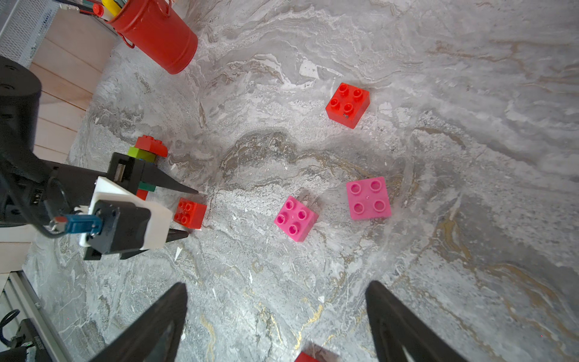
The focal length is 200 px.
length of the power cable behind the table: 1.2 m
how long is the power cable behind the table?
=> 1.2 m
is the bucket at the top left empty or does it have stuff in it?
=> it has stuff in it
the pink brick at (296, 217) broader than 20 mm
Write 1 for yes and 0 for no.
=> 1
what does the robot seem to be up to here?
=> it seems to be picking up or stacking toy bricks on the table.
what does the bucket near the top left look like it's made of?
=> it looks like painted metal.
